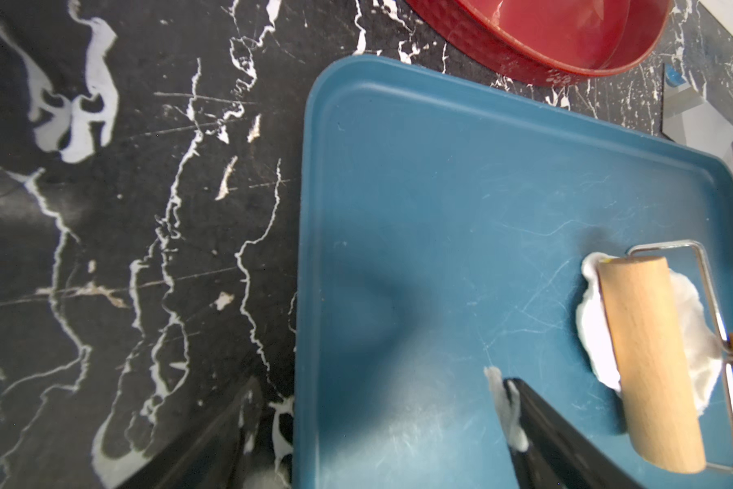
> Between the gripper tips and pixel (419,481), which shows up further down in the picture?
Pixel (419,481).
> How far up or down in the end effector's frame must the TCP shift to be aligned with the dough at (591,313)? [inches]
Down: 0.9 inches.
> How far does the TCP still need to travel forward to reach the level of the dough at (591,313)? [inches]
2.6 inches.
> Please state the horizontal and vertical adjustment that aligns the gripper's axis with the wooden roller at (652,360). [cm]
Right: 14.5 centimeters; down: 3.4 centimeters.
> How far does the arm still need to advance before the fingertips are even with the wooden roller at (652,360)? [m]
0.041 meters.
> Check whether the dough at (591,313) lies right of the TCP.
Yes.
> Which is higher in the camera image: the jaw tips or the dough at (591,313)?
The dough at (591,313).
